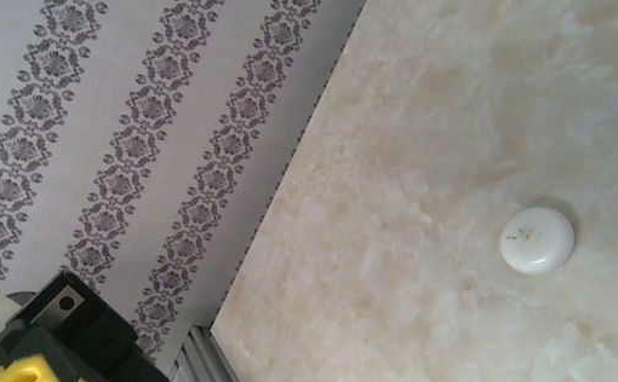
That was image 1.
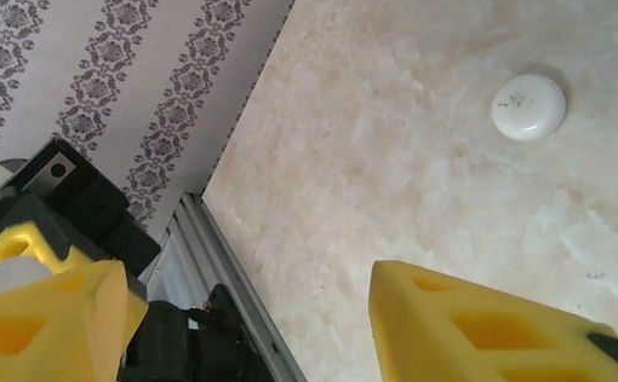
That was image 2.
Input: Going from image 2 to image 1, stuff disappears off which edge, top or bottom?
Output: Bottom
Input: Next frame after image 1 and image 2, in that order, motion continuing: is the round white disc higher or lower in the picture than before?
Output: Higher
